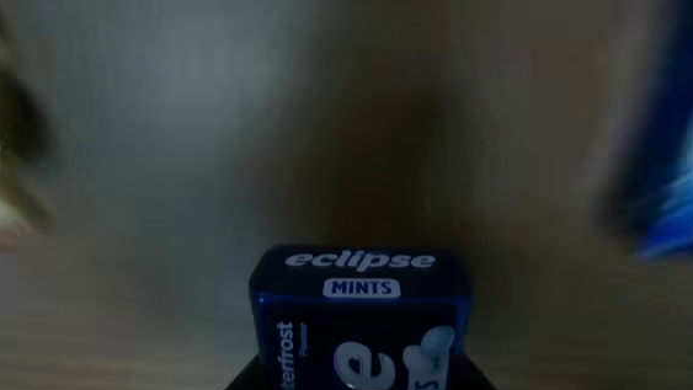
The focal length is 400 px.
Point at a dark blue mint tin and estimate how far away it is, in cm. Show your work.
Position in the image: (361, 295)
Edges: (259, 342), (460, 347)
Size in the image = sqrt((460 - 259)^2 + (347 - 342)^2) = 201 px
Physical size ≈ 3.2 cm
Distance = focal length * physical size / size in the image = 400 * 3.2 / 201 = 6.4 cm
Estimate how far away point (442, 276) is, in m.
0.064
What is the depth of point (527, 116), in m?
0.109
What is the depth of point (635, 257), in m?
0.123
